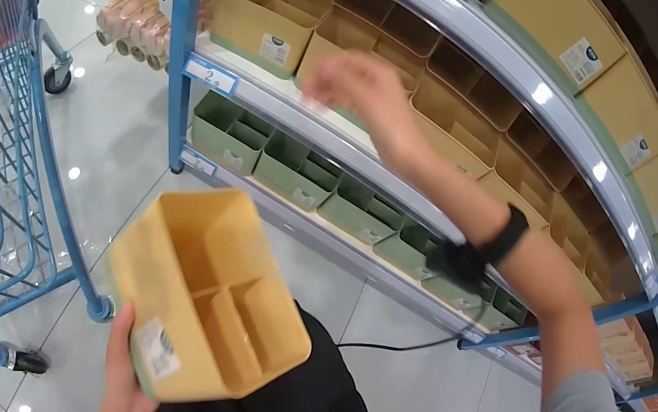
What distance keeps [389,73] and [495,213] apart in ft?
0.492

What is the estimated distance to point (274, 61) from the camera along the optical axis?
0.465m

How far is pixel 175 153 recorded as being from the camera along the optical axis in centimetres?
68.8

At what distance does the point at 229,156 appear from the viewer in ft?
2.191

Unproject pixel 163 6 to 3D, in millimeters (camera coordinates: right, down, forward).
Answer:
(-231, -302, 378)

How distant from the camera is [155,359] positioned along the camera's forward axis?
217mm

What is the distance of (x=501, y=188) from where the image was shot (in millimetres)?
453

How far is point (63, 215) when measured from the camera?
0.398 meters

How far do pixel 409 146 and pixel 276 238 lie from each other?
60.6 centimetres

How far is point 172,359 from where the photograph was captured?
0.207 m

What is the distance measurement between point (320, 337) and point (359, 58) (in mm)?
345

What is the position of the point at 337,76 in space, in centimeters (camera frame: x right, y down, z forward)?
(1.0, -11.1, 27.2)

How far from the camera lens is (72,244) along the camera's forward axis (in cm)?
41.1

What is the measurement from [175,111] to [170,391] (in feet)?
1.702

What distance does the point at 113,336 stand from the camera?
221mm

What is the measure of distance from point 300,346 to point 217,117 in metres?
0.527

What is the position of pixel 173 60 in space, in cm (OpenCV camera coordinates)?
(-24.0, -23.5, 44.6)
